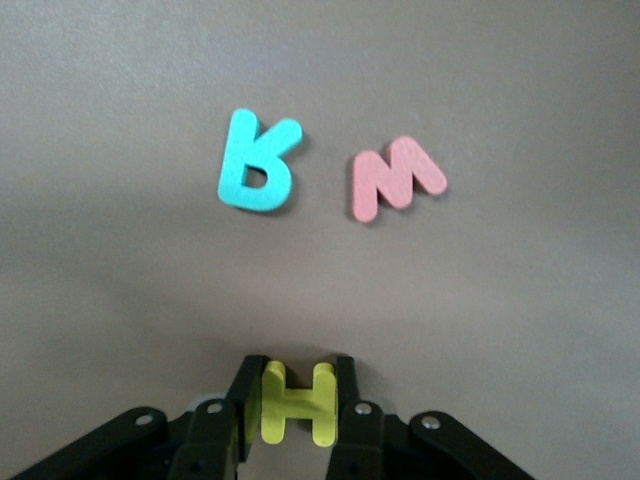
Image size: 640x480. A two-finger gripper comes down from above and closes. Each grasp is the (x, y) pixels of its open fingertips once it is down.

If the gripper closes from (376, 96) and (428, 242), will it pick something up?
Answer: Yes

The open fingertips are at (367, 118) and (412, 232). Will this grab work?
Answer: Yes

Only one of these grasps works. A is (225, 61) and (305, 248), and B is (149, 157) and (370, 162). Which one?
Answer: A

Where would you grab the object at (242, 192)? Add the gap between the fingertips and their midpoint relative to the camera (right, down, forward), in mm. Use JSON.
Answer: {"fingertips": [[197, 150], [324, 176]], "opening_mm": 48, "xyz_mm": [-23, -30, 143]}

